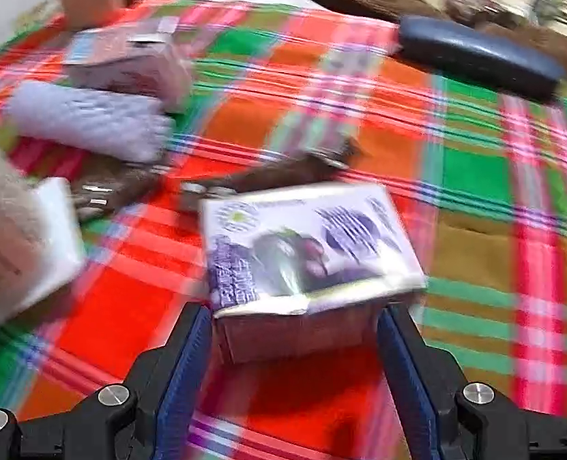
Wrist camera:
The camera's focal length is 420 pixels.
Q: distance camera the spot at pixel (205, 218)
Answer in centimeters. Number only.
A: 14.1
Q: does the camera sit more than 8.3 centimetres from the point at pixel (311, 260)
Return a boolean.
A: True
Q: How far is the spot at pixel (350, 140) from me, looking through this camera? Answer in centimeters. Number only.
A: 24.1
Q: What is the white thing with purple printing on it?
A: A small printed box
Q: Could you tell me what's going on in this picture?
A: A gripper's two dark fingers are around a small white and purple printed box on a colorful plaid cloth, with other blurry items scattered nearby.
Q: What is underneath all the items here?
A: A plaid cloth
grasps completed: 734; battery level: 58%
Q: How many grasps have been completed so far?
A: 734 grasps
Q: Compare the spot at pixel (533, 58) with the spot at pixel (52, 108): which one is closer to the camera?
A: spot at pixel (52, 108)
